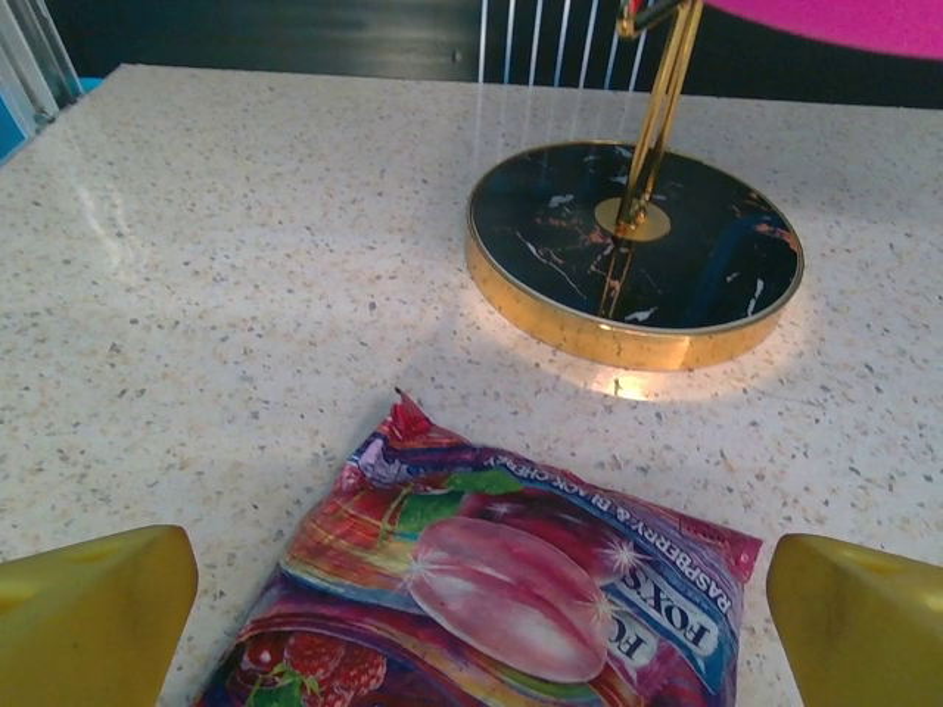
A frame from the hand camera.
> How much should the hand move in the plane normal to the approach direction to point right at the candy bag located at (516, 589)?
right: 0.9 centimetres, down: 4.1 centimetres
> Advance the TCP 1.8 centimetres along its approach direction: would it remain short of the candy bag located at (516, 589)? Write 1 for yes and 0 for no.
1
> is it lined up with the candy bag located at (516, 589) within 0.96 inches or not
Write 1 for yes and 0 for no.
0
